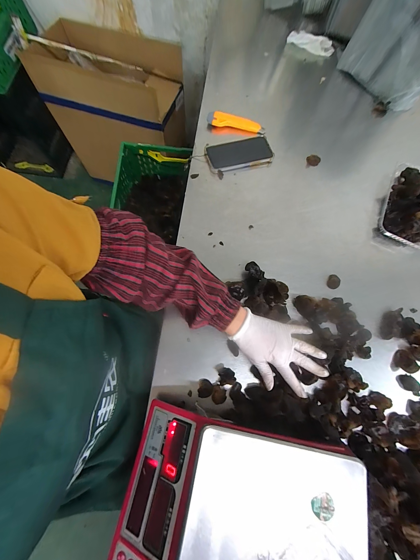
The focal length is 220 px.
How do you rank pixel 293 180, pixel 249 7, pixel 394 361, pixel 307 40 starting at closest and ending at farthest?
pixel 394 361 → pixel 293 180 → pixel 307 40 → pixel 249 7

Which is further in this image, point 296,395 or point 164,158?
point 164,158

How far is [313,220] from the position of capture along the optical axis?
1.715 feet

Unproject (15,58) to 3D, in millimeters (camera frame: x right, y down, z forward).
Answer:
(-834, -949, 958)

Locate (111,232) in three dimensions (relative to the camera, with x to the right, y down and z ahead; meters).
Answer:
(-0.126, -0.061, 0.285)

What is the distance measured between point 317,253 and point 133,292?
397 mm

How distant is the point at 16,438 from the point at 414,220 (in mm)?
732

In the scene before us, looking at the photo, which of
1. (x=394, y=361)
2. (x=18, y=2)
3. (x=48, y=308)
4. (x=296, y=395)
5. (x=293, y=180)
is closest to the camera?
(x=48, y=308)

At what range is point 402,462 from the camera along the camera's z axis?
1.176ft

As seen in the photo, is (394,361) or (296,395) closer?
(296,395)

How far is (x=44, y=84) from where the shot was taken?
39.91 inches

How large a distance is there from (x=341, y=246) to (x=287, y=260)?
0.136m

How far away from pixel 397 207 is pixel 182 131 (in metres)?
0.946

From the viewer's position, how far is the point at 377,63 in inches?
25.18

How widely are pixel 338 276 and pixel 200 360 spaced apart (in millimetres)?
341

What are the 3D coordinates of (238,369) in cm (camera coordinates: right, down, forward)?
(5.4, 16.7, 41.2)

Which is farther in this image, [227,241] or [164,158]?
[164,158]

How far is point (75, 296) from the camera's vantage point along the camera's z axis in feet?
0.744

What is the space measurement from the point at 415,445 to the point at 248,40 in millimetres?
1265

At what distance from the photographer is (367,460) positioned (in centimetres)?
35.7

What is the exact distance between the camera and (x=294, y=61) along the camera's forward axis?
2.499 feet

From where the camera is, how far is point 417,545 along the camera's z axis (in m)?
0.318

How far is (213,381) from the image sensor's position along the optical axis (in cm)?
40.2
